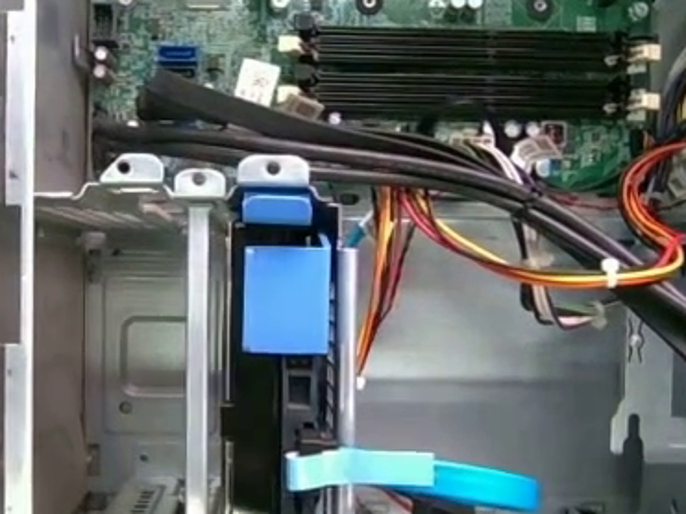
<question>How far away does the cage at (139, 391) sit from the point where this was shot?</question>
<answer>322 millimetres</answer>
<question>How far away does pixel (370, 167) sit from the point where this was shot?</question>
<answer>255 millimetres</answer>
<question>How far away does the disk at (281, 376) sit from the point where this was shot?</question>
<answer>182 millimetres</answer>
